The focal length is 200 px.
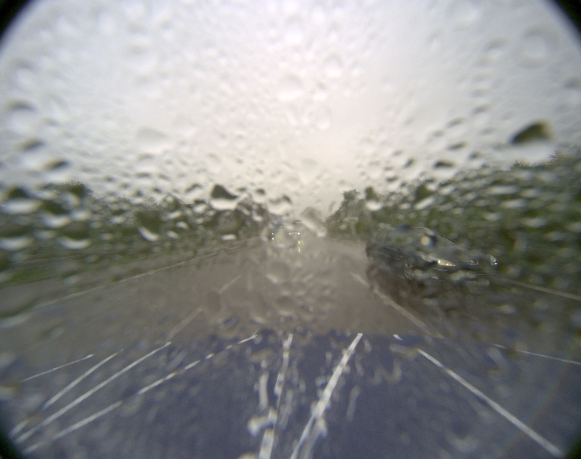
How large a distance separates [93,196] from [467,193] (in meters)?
114

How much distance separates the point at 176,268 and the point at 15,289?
469cm

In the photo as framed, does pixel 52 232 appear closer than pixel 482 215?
No

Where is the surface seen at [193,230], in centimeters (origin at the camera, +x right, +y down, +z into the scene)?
(-1704, -18, 3550)

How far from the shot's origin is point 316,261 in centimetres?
1013

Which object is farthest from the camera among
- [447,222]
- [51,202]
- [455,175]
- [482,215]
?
[51,202]

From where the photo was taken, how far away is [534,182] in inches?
1009

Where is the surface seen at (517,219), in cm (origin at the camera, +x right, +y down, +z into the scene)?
(795, -42, 717)

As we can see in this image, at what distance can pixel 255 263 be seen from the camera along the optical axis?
9.85 m

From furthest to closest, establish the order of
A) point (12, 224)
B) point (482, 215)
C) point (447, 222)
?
point (12, 224) > point (447, 222) > point (482, 215)

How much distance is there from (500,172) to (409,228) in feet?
113

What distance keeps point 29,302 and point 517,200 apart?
43419mm

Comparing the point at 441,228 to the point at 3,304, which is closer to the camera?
the point at 3,304

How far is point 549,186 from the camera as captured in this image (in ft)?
76.9

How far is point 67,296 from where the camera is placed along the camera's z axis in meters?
5.75

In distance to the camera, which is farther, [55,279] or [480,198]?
[480,198]

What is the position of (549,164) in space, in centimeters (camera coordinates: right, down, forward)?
(3041, -791, 2402)

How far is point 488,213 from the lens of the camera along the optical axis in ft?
24.2

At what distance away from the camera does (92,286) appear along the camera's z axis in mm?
6735

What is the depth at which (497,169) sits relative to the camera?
107 feet

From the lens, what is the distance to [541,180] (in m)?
27.3

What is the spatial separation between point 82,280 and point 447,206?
48907 mm

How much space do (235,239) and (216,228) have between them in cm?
1588
